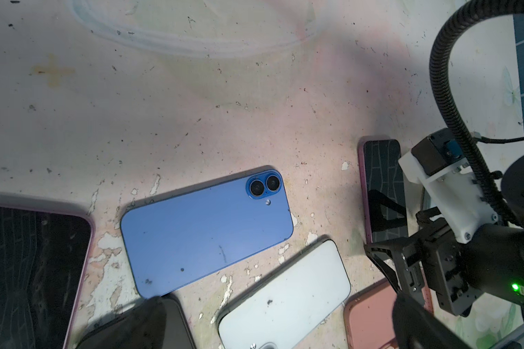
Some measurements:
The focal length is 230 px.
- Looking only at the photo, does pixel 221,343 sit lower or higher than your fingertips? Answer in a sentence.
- Pixel 221,343 is lower in the photo.
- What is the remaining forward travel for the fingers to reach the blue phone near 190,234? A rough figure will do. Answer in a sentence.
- To be level with the blue phone near 190,234, the gripper must still advance 4 inches.
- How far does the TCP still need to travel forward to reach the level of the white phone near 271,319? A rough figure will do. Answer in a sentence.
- To be level with the white phone near 271,319, the gripper must still advance 3 inches.
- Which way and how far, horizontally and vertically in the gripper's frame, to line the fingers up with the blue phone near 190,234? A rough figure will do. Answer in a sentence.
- Aligning the claw with the blue phone near 190,234 in the gripper frame takes 3 inches to the left and 2 inches down.
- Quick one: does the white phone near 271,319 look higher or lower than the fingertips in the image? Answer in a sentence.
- In the image, the white phone near 271,319 appears lower than the fingertips.
